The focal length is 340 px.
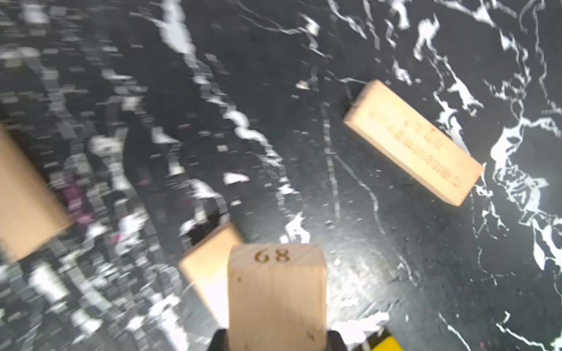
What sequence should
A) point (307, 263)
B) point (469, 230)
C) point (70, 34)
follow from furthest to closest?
point (469, 230) > point (70, 34) > point (307, 263)

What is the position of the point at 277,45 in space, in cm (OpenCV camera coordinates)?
(-0.2, -6.6, 17.9)

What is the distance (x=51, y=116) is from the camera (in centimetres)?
17.5

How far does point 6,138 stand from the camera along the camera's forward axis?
0.174 meters

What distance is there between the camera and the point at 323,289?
0.082 meters

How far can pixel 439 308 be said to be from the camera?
0.673 feet

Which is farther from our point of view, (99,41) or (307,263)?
(99,41)

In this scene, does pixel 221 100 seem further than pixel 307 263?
Yes

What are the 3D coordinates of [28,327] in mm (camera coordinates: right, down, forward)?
(-135, 76, 186)

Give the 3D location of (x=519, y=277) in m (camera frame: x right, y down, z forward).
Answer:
(0.146, 0.058, 0.208)

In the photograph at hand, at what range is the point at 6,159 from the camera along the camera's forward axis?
0.164 metres

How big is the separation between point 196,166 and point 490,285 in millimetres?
187

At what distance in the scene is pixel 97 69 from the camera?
17.4cm

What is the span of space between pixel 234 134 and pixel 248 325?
11.6 cm

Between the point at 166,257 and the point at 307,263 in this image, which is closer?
the point at 307,263

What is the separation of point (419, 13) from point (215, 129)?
0.128m

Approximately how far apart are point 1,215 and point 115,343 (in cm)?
8.5

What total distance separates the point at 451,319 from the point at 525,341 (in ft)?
0.173

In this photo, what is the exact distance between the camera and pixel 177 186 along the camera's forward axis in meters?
0.184

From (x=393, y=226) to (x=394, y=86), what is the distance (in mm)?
75

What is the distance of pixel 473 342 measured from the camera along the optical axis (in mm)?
210

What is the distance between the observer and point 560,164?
20.2 cm

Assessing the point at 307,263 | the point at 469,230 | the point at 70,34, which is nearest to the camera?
the point at 307,263
